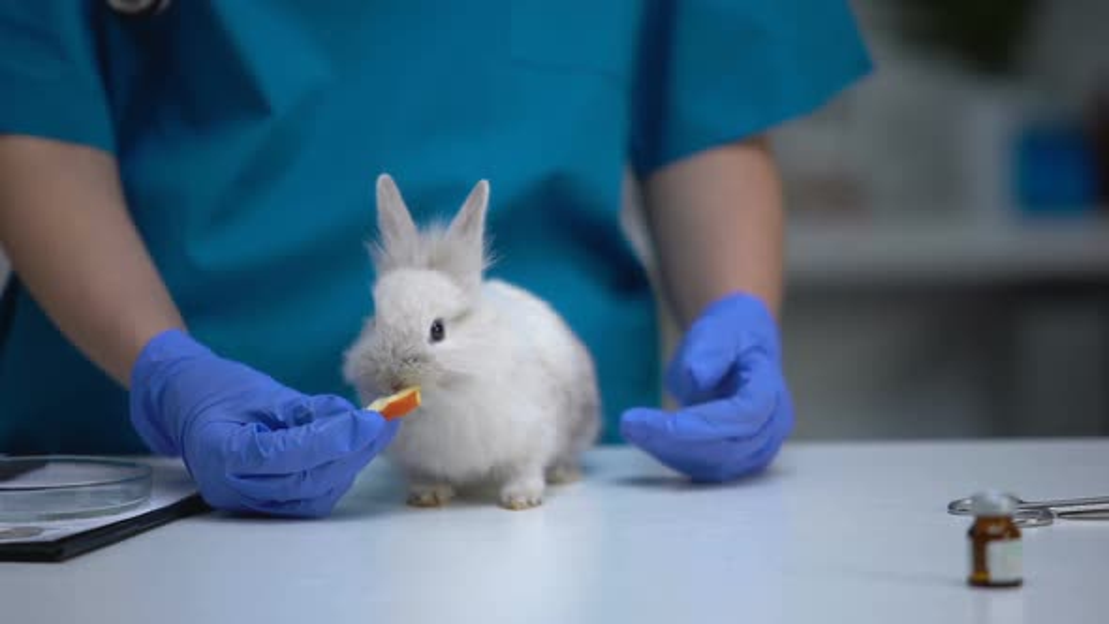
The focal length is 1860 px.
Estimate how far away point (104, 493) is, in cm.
109.4
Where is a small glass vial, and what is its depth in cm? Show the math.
Location: (995, 542)
Endpoints: (991, 491), (997, 585)
Size in pixels = √((997 − 991)² + (585 − 491)²) = 94 px
Actual size ≈ 4.7 cm
Distance from the camera = focal length × actual size ÷ size in pixels = 1860 × 4.7 ÷ 94 = 93.0 cm
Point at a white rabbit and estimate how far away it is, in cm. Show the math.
Location: (470, 363)
Endpoints: (380, 179), (538, 502)
Size in pixels = √((538 − 380)² + (502 − 179)²) = 360 px
Actual size ≈ 22.3 cm
Distance from the camera = focal length × actual size ÷ size in pixels = 1860 × 22.3 ÷ 360 = 115.2 cm
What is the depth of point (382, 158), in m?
1.36
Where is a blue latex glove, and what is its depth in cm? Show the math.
Location: (250, 431)
Endpoints: (132, 382), (356, 474)
Size in pixels = √((356 − 132)² + (474 − 382)²) = 242 px
Actual size ≈ 14.5 cm
Distance from the camera = focal length × actual size ÷ size in pixels = 1860 × 14.5 ÷ 242 = 111.4 cm
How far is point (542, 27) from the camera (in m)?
1.39
